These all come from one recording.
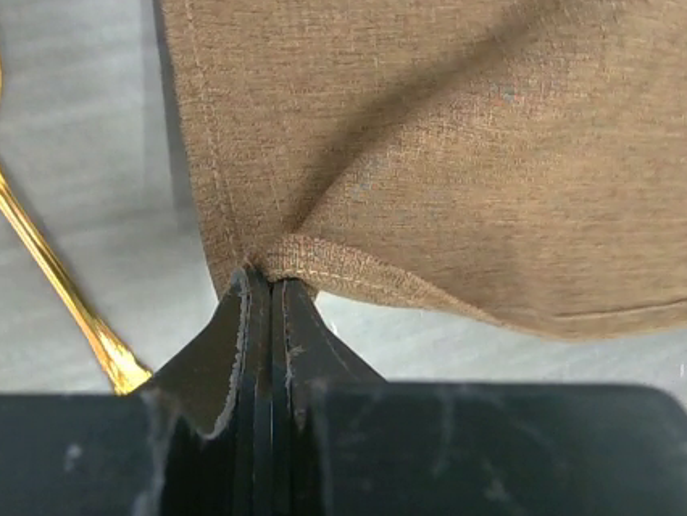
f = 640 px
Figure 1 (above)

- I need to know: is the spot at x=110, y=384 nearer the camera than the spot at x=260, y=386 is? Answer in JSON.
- {"answer": false}
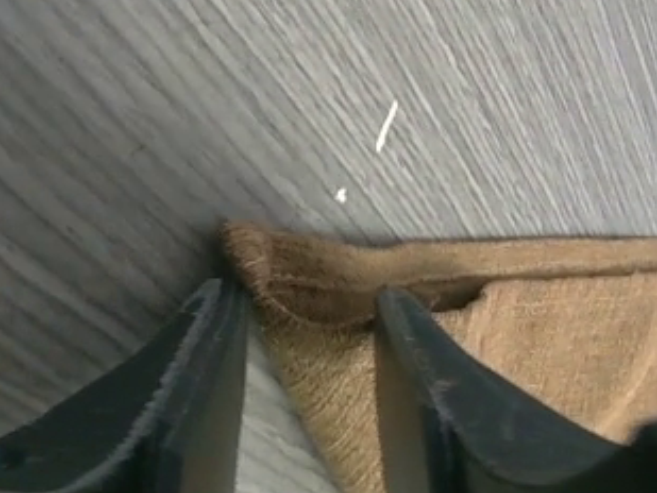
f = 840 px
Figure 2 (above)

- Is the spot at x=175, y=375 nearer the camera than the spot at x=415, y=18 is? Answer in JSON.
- {"answer": true}
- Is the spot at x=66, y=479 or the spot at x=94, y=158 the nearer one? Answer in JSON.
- {"answer": "spot at x=66, y=479"}
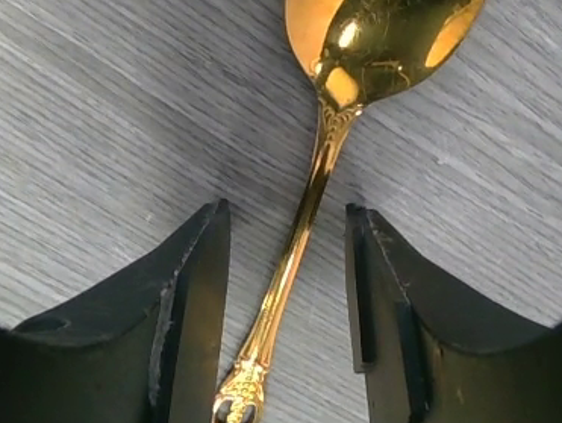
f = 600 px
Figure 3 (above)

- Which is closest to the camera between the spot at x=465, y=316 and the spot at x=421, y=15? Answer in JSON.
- {"answer": "spot at x=465, y=316"}
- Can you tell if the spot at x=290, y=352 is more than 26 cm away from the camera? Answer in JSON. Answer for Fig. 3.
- {"answer": false}
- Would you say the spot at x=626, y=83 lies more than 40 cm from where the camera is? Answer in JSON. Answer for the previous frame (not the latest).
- {"answer": false}
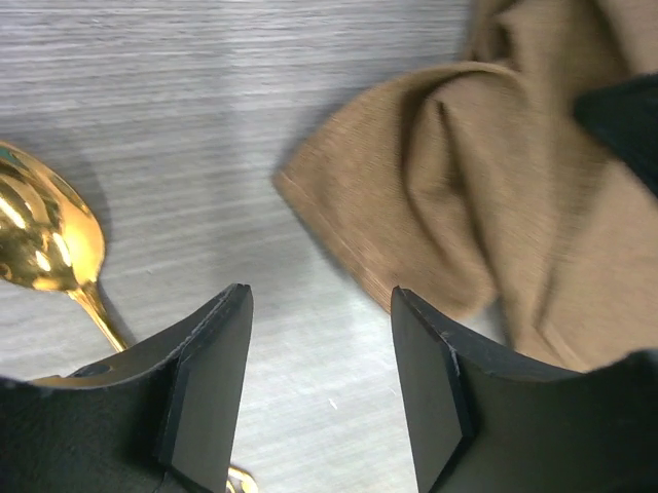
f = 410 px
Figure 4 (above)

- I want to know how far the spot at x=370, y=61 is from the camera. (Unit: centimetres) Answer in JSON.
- {"answer_cm": 18.5}
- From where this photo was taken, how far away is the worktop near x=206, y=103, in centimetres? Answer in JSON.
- {"answer_cm": 16.8}
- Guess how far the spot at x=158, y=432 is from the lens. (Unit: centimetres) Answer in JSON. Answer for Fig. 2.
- {"answer_cm": 8.5}
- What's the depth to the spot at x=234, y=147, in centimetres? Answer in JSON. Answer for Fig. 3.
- {"answer_cm": 14.6}
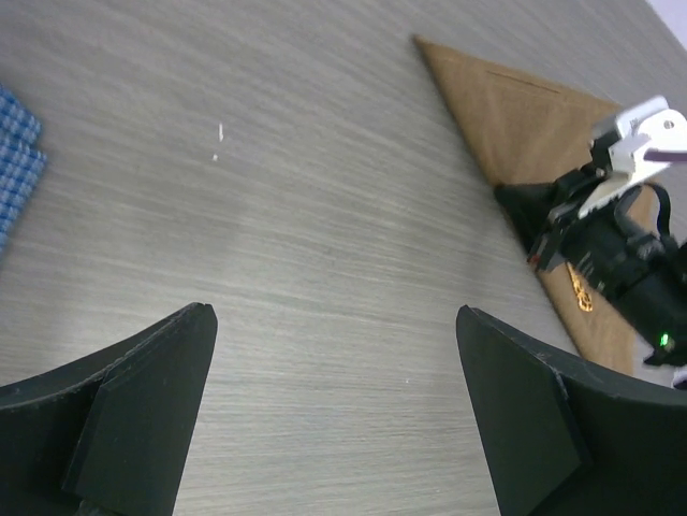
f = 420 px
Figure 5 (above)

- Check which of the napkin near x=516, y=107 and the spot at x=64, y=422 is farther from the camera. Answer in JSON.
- {"answer": "napkin near x=516, y=107"}
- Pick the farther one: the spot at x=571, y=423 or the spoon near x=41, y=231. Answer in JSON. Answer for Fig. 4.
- {"answer": "spoon near x=41, y=231"}
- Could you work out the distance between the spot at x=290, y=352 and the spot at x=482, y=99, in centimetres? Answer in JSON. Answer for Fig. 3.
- {"answer_cm": 8.7}
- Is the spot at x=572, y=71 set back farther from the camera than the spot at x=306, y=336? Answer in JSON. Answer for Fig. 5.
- {"answer": true}
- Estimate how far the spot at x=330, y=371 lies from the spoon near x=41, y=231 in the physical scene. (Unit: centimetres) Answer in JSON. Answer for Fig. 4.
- {"answer_cm": 13.8}
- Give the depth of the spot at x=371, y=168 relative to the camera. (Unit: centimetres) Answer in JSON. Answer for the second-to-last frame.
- {"answer_cm": 18.7}
